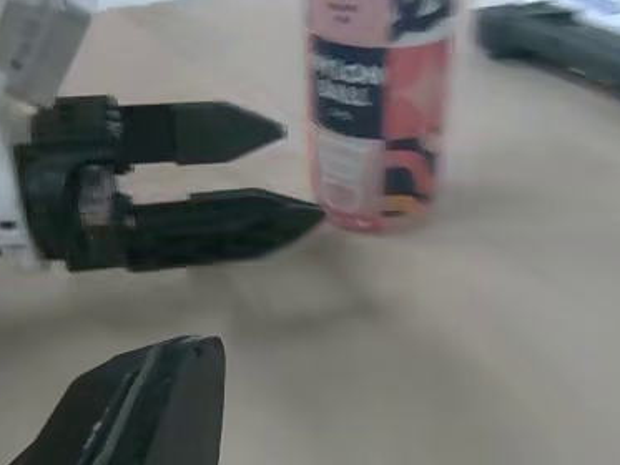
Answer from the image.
The camera is separated from the upright tube at (384, 62) by 28cm.
The distance of the upright tube at (384, 62) from the surface at (15, 253) is about 16cm.
In camera coordinates, the surface at (406, 140) has a depth of 30cm.
